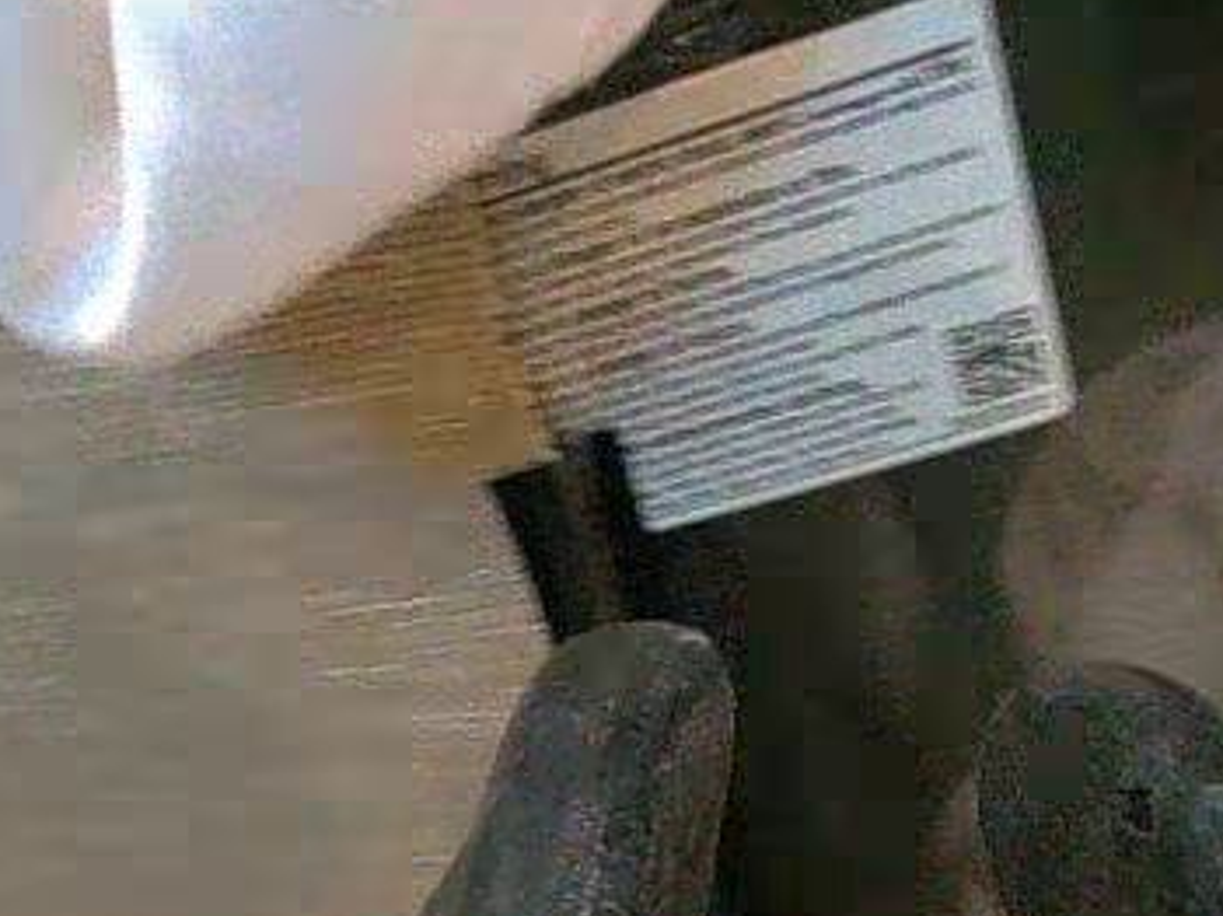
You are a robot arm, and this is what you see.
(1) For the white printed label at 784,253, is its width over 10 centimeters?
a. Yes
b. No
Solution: b
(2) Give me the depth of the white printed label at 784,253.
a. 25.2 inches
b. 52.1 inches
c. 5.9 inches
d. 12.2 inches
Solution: c
